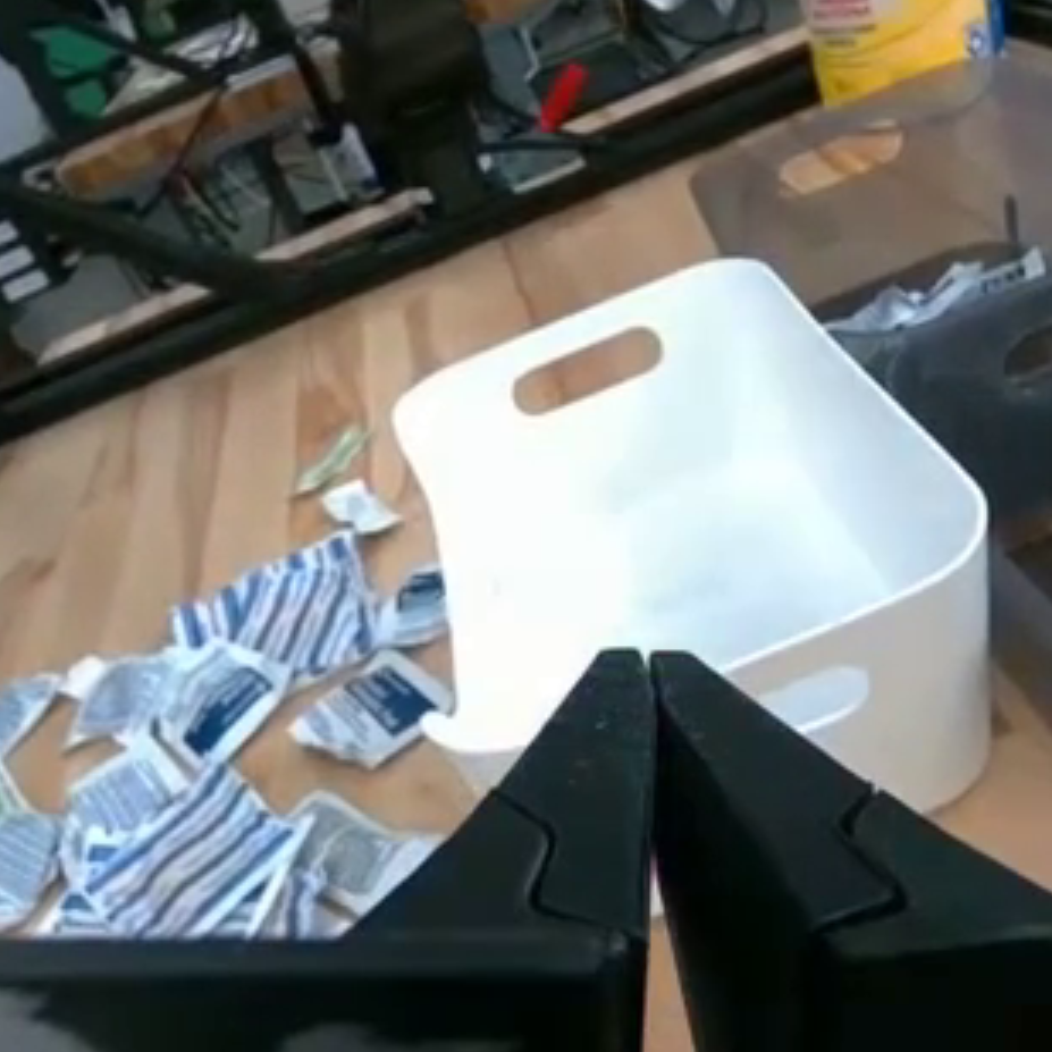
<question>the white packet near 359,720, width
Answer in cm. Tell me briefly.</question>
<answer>Somewhere near 4.3 centimetres.</answer>
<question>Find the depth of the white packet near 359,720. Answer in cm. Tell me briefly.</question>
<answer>Maybe 38.4 centimetres.</answer>
